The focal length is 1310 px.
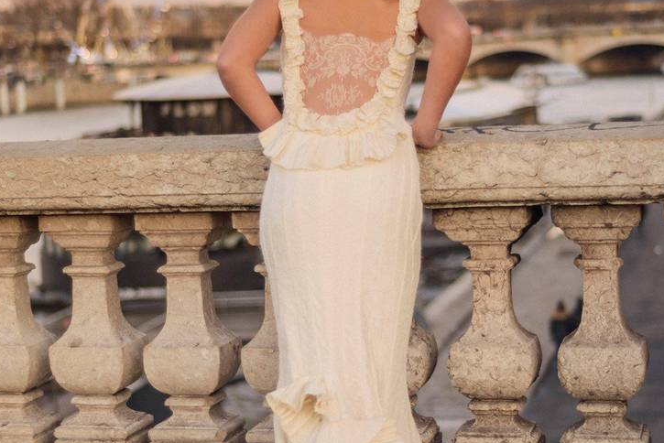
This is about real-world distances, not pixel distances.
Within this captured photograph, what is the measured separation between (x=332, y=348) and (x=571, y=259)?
2223 centimetres

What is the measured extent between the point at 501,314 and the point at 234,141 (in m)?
0.86

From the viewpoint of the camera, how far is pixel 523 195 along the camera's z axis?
10.9 feet

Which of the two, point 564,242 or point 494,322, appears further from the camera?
point 564,242

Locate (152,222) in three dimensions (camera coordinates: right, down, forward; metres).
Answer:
(-0.50, 0.00, 3.65)

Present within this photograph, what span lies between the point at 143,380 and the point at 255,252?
10444 mm

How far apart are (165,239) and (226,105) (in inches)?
1090

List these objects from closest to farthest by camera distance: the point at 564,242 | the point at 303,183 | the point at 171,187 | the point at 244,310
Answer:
the point at 303,183 < the point at 171,187 < the point at 244,310 < the point at 564,242

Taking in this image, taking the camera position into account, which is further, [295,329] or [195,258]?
[195,258]

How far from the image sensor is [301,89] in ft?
10.1

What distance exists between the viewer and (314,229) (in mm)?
2962

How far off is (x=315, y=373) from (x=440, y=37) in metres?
0.83

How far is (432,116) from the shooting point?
314 cm

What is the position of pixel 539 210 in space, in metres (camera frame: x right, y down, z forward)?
(0.56, -0.03, 3.55)

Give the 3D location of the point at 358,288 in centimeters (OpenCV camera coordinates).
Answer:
(6, 15, 299)

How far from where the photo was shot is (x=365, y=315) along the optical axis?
9.87 feet

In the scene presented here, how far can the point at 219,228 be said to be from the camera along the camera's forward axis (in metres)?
3.67

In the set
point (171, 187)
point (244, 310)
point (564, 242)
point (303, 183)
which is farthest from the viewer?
point (564, 242)

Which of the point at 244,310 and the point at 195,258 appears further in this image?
the point at 244,310

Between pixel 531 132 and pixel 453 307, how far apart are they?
15.7 metres

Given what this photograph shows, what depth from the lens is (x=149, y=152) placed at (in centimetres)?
353

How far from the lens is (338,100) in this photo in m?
3.05

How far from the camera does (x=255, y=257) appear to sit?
2753 centimetres
